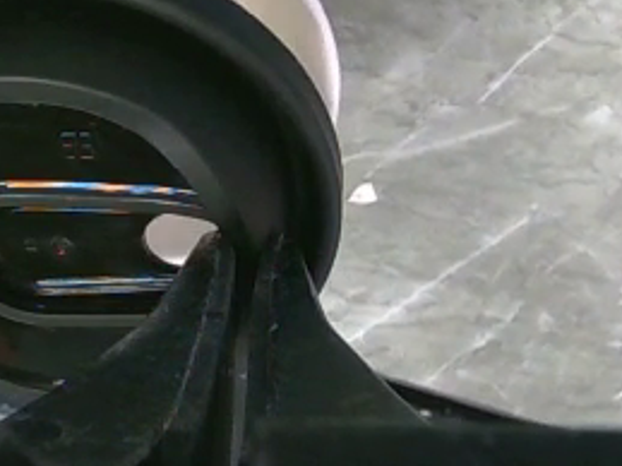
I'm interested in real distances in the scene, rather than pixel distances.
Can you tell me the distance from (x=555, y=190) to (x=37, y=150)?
22.4 centimetres

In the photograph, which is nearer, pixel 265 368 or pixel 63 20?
pixel 265 368

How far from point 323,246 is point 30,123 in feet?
0.166

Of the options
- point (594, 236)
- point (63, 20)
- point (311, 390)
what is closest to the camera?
point (311, 390)

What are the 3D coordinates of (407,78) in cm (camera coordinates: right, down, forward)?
(3.0, -4.9, 29.4)

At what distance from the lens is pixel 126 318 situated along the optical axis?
0.155m

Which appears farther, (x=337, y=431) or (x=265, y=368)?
(x=265, y=368)

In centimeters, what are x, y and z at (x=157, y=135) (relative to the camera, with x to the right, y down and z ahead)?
(-2.1, -1.3, 12.9)

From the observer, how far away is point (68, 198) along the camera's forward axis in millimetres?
141

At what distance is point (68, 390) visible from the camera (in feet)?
0.293

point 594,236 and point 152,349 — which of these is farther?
point 594,236

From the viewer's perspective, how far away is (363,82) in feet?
0.965

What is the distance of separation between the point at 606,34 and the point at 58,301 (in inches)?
7.91

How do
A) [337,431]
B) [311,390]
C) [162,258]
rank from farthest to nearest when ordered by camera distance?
[162,258] → [311,390] → [337,431]

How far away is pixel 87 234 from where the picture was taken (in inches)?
5.83

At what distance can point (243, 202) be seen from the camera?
0.447 feet

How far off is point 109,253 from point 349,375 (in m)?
0.069

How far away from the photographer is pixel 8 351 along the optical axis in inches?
6.34

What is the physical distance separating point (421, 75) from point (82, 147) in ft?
0.576

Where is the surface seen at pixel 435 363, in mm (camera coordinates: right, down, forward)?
(48, 50, 371)

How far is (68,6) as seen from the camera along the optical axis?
0.431 ft

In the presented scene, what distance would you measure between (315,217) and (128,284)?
0.032 metres

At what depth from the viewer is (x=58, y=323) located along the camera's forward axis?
156mm
